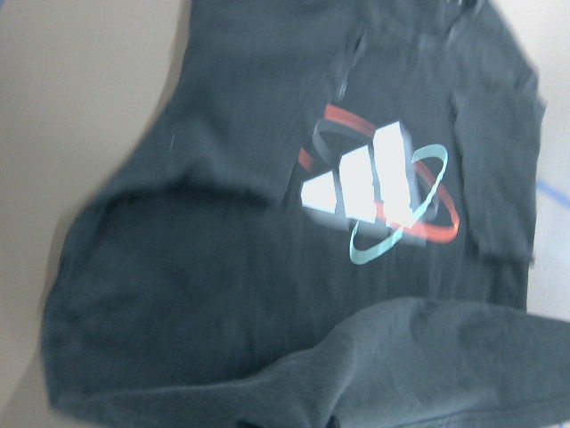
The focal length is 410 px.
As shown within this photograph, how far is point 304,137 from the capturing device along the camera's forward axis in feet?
1.182

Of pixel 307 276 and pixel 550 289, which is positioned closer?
pixel 307 276

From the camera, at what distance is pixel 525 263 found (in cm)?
50.9

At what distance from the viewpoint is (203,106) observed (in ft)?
1.074

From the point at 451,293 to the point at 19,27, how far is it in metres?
0.451

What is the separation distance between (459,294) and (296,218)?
8.81 inches

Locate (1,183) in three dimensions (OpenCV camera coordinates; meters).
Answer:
(-0.189, -0.022, 0.275)

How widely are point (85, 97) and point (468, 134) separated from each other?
1.321 ft

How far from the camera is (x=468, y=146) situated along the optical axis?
0.479 m

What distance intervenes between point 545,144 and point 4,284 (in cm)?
63.3

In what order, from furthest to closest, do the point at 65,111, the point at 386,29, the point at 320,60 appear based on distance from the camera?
the point at 386,29
the point at 320,60
the point at 65,111

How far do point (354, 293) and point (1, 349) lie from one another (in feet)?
0.868

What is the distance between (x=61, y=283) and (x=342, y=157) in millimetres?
250

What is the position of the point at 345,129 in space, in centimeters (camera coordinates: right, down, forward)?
(5.6, -8.2, 39.0)

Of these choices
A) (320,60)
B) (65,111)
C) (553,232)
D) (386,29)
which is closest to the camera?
(65,111)

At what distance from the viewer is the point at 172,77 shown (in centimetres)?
32.9

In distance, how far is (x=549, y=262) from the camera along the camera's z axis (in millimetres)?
553

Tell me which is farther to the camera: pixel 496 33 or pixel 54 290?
pixel 496 33

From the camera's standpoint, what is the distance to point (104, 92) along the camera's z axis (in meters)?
0.309

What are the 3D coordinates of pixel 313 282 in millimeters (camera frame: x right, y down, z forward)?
(24, 55, 345)

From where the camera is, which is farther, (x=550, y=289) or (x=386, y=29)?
(x=550, y=289)

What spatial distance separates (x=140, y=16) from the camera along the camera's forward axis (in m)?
0.325

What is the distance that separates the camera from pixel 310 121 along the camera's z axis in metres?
0.366
